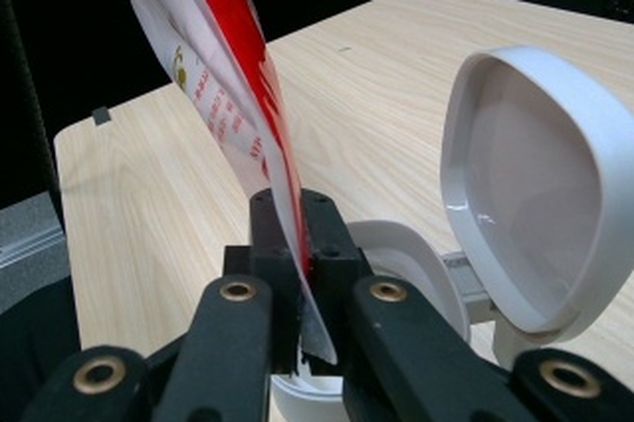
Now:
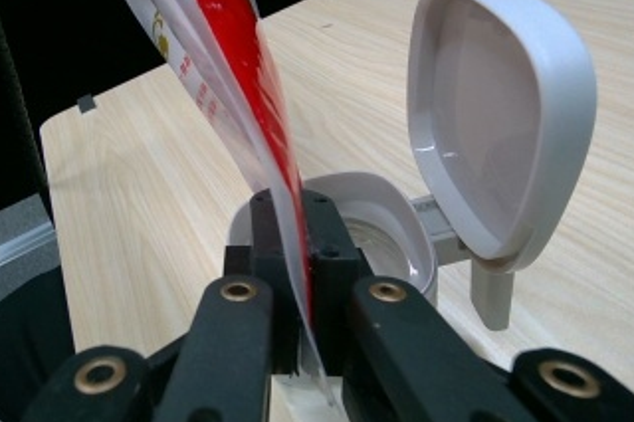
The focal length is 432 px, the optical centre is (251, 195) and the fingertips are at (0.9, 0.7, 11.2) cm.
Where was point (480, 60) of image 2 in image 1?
[523, 126]
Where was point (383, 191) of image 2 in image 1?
[411, 241]
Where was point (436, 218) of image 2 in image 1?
[468, 277]
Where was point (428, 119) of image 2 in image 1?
[462, 175]
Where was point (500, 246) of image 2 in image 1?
[542, 322]
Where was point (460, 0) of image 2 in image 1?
[504, 68]
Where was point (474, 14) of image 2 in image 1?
[518, 82]
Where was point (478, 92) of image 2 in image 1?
[519, 156]
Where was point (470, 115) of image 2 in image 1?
[509, 179]
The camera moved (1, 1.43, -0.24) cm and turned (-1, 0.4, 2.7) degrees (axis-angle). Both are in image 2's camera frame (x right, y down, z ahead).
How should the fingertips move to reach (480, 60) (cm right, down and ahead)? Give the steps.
Match in image 1: (523, 126)
Lens distortion: small
Without the rotation = (523, 126) rotated by (1, -0.4, -2.7) degrees = (516, 106)
Disparity in y = 106 - 60 = 46 px
Pixels from centre = 106 - 195 = -89 px
Depth = (focal length · move down - pixels from centre · move ahead) / disparity = (432 · 1.43 - (-89) · (-0.24)) / 46 = (617.76 - 21.36) / 46 = 596.4 / 46 = 13.0 cm
Right of the camera = (x - centre x) · depth / focal length = (480 - 251) · 13.0 / 432 = 6.9 cm
Down from the camera = (y - centre y) · depth / focal length = (60 - 195) · 13.0 / 432 = -4.1 cm
From the fingertips = (right, down, depth) - fingertips = (6.9, -4.1, 13.0) - (0.9, 0.7, 11.2) = (6.0, -4.8, 1.8) cm
Between the fingers? no
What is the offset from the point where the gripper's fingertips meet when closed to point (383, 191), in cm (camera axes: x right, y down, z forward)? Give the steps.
Match in image 1: (411, 241)
Lens distortion: small
Without the rotation = (411, 241) rotated by (1, -0.4, -2.7) degrees = (409, 226)
Disparity in y = 226 - 191 = 35 px
Pixels from centre = 226 - 195 = 31 px
Depth = (focal length · move down - pixels from centre · move ahead) / disparity = (432 · 1.43 - 31 · (-0.24)) / 35 = (617.76 - (-7.44)) / 35 = 625.2 / 35 = 17.9 cm
Right of the camera = (x - centre x) · depth / focal length = (383 - 251) · 17.9 / 432 = 5.5 cm
Down from the camera = (y - centre y) · depth / focal length = (191 - 195) · 17.9 / 432 = -0.2 cm
From the fingertips = (right, down, depth) - fingertips = (5.5, -0.2, 17.9) - (0.9, 0.7, 11.2) = (4.6, -0.9, 6.7) cm
Between the fingers? no
